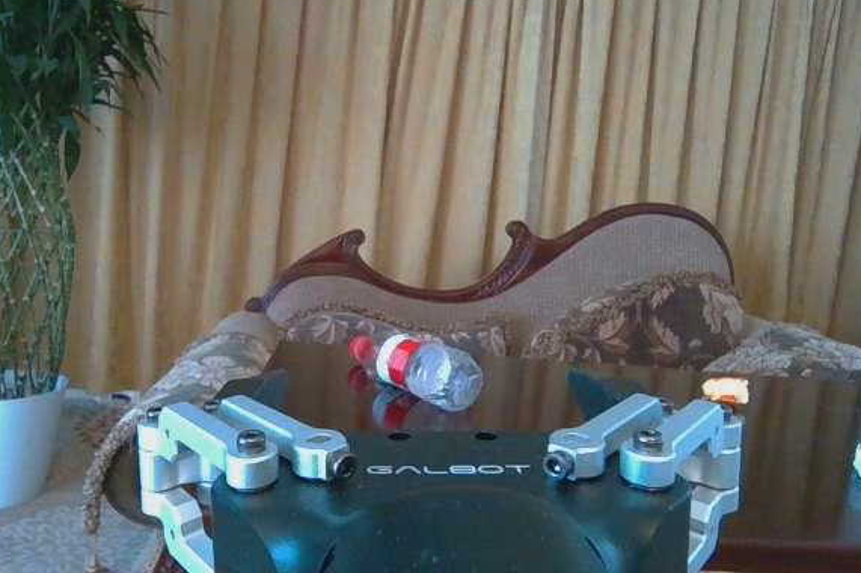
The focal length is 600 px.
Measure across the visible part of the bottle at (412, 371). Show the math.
Real span ≈ 6.1 cm
Edge pixels: (404, 389), (426, 341)
Span in the image = √((426 − 404)² + (389 − 341)²) = 53 px
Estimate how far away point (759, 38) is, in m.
2.625
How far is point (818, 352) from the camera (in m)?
1.607
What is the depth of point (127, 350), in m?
2.492
